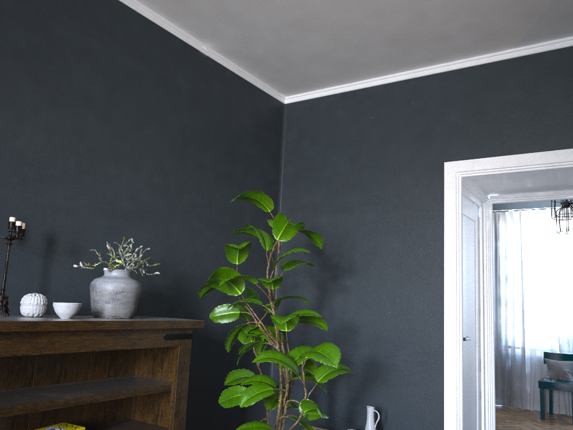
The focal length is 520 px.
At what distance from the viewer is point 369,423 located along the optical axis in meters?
3.23

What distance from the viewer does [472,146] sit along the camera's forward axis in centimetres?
345

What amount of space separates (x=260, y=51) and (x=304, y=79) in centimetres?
54

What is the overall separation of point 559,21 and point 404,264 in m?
1.76

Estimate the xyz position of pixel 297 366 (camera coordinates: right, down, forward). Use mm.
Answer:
(55, 774, 2616)

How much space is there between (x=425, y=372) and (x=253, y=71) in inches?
97.5

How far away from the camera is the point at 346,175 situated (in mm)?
3941

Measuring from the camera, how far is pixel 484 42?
333 cm

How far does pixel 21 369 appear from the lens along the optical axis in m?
2.34

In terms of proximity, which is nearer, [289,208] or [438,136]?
[438,136]

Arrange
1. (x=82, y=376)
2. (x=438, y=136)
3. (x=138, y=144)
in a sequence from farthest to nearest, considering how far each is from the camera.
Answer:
1. (x=438, y=136)
2. (x=138, y=144)
3. (x=82, y=376)

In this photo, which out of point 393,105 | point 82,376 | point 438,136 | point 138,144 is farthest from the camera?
point 393,105

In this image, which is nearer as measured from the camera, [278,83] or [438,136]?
[438,136]

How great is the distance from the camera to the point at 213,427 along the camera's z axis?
135 inches

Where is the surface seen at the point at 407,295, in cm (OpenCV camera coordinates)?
(83, 55, 352)

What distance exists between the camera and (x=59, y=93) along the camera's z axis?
8.62 feet

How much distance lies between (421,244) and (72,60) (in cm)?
242

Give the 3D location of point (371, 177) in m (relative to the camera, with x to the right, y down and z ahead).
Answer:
(0.63, -0.28, 3.82)

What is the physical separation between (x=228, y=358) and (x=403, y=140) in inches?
78.5

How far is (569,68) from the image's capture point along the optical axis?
3.20 m

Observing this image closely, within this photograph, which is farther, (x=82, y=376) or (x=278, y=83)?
(x=278, y=83)

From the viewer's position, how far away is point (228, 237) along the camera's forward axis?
145 inches

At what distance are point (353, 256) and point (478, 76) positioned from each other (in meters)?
1.52
